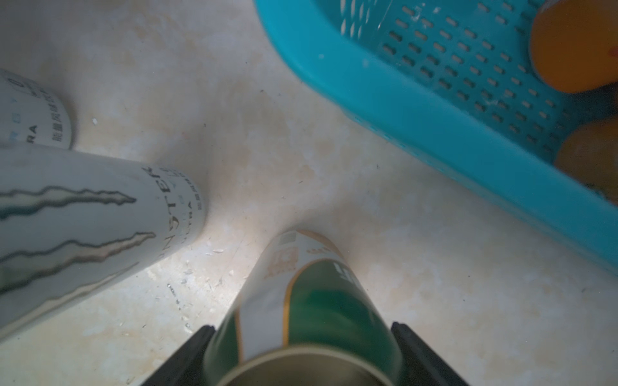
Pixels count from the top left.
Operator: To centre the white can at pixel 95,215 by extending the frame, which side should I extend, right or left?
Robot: left
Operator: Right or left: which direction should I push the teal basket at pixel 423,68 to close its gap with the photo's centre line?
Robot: left
